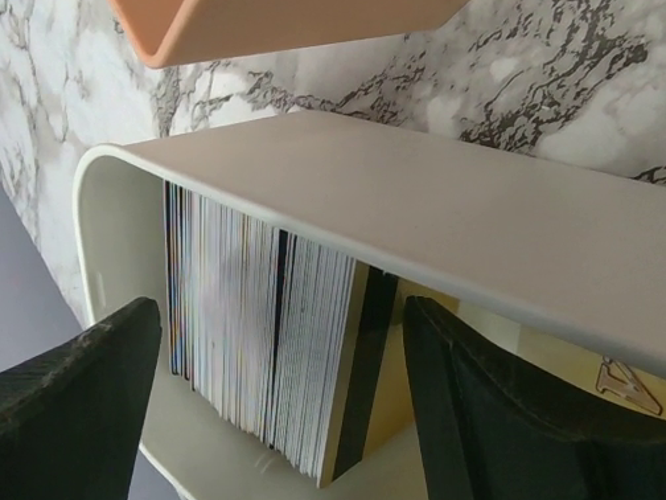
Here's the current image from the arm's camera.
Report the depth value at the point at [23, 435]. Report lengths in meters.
0.074 m

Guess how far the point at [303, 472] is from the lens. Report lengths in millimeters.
177 mm

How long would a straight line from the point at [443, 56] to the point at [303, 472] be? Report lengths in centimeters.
12.9 cm

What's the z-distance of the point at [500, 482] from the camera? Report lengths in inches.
3.1 in

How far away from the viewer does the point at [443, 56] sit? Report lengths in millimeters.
157 mm

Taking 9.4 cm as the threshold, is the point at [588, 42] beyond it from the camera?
yes

